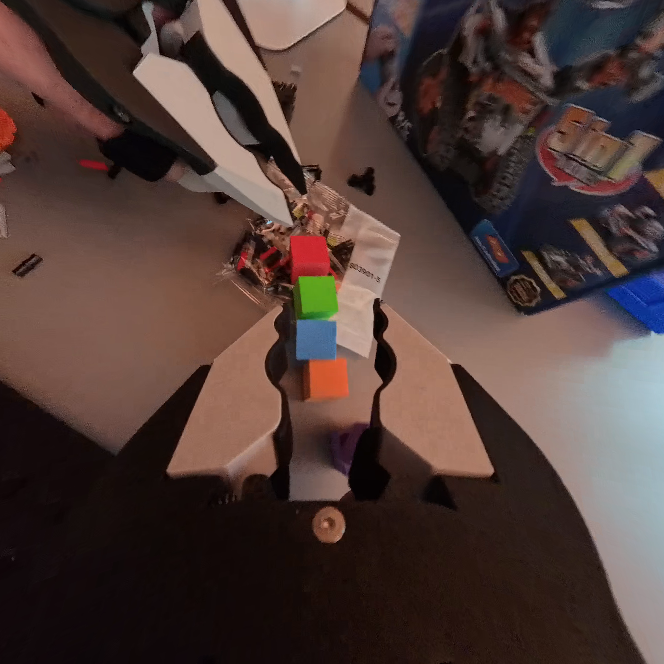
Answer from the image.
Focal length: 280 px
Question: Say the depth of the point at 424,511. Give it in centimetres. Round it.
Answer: 5

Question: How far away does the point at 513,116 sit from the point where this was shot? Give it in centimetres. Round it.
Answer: 20

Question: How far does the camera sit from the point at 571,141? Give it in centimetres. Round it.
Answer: 18

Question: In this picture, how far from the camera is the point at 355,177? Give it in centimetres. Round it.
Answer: 26

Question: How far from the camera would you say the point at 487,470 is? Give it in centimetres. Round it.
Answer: 6

